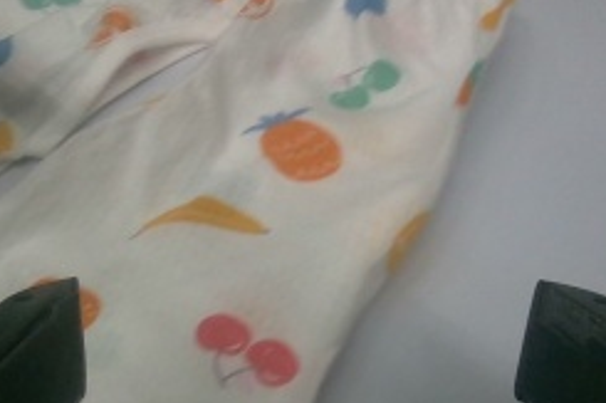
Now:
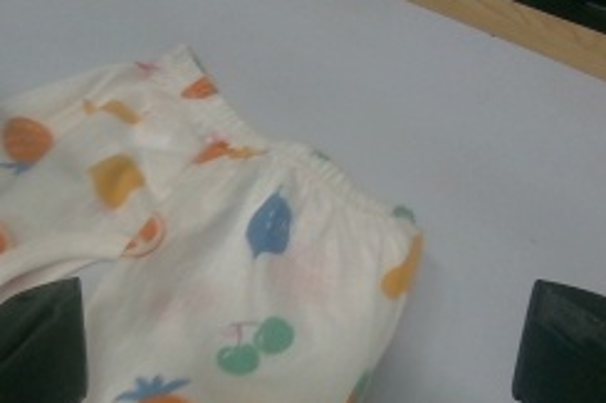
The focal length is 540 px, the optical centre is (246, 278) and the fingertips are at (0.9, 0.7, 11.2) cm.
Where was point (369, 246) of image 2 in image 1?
[464, 1]
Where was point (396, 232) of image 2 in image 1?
out of view
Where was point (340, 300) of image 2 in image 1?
[439, 49]
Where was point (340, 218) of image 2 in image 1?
out of view
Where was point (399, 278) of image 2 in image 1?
[496, 15]
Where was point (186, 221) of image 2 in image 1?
out of view
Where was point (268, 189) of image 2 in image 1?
out of view
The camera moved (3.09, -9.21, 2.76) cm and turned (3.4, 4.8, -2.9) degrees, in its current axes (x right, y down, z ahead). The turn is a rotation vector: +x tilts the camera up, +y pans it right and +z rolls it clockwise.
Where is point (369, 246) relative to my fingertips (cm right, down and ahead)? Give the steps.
In image 1: (464, 1)
Lens distortion: small
Without the rotation = (464, 1) rotated by (-3.4, -4.8, 2.9) degrees = (420, 57)
Shift in y = 57 - 246 = -189 px
Pixels from centre = 57 - 278 = -221 px
Depth = (focal length · move down - pixels from centre · move ahead) / shift = (540 · (-9.21) - (-221) · 2.76) / (-189) = (-4973.4 - (-609.96)) / (-189) = -4363.44 / (-189) = 23.1 cm
Right of the camera = (x - centre x) · depth / focal length = (369 - 246) · 23.1 / 540 = 5.3 cm
Down from the camera = (y - centre y) · depth / focal length = (246 - 278) · 23.1 / 540 = -1.4 cm
Offset = (right, down, depth) - fingertips = (5.3, -1.4, 23.1) - (0.9, 0.7, 11.2) = (4.4, -2.1, 11.9) cm
Between the fingers? no
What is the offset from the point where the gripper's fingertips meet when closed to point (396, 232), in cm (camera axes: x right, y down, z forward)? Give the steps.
In image 1: out of view, so can't triangulate
Depth ≈ 23.4 cm
Right of the camera = (x - centre x) · depth / focal length = (396 - 246) · 23.4 / 540 = 6.5 cm
Down from the camera = (y - centre y) · depth / focal length = (232 - 278) · 23.4 / 540 = -2.0 cm
Offset = (right, down, depth) - fingertips = (6.5, -2.0, 23.4) - (0.9, 0.7, 11.2) = (5.6, -2.7, 12.2) cm
Between the fingers? no
